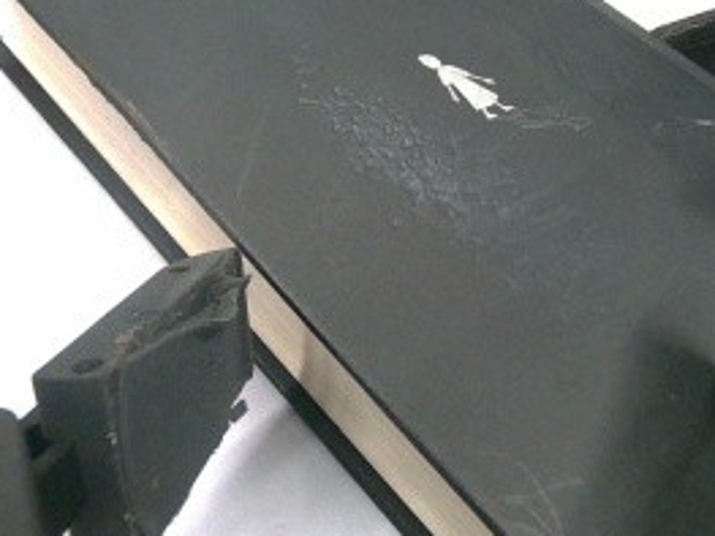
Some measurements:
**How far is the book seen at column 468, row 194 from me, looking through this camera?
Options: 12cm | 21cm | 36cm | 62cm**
12cm

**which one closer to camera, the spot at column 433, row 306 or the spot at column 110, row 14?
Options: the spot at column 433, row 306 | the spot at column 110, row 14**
the spot at column 433, row 306

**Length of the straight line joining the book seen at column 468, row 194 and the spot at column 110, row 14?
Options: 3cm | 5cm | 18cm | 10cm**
10cm

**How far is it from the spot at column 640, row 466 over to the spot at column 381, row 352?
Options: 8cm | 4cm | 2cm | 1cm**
4cm

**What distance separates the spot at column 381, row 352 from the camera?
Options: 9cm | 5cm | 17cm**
9cm

